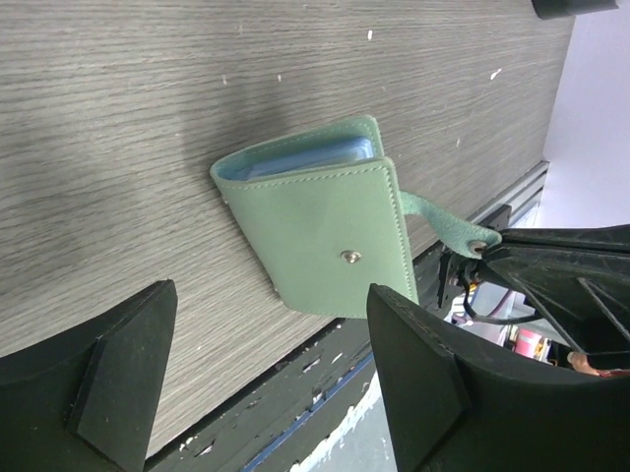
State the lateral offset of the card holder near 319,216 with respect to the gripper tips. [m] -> 0.021 right
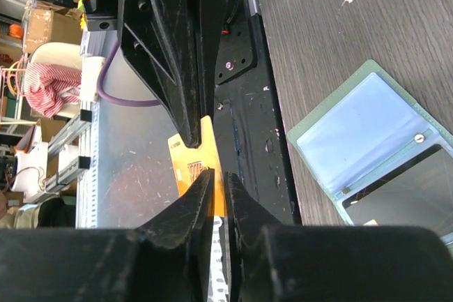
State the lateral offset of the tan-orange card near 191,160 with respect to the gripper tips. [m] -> 0.016 left
